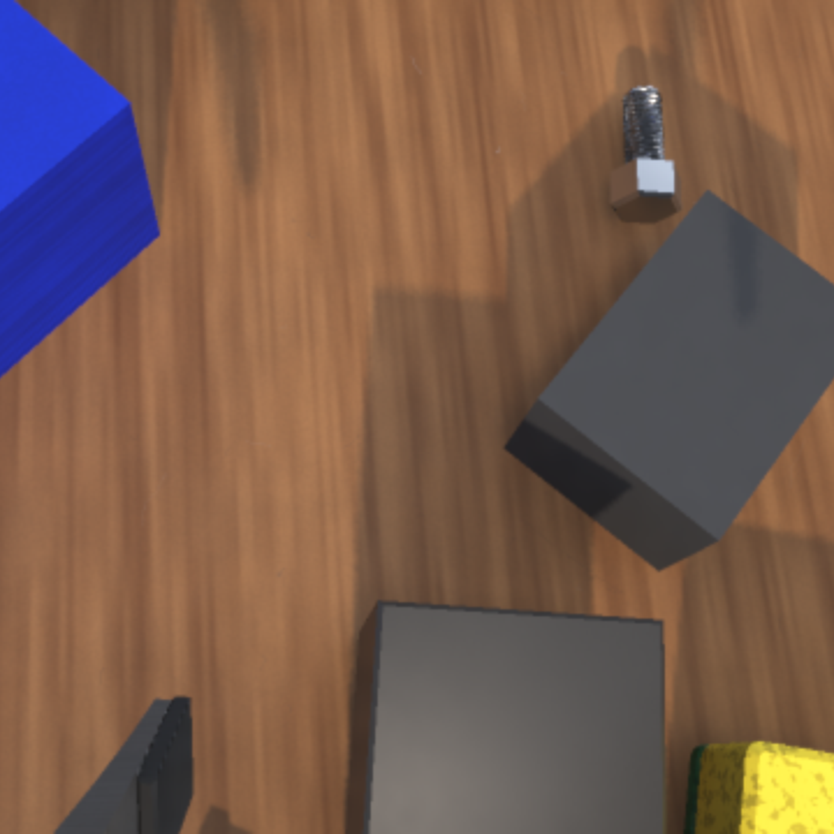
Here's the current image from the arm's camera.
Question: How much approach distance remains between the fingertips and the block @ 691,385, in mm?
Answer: 88

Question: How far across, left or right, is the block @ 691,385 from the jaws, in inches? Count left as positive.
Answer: -1.5

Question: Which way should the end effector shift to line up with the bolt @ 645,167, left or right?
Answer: right

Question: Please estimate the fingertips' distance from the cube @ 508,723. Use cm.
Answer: 4.2

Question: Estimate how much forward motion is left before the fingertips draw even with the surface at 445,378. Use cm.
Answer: 12.3

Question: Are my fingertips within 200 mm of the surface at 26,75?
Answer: Yep

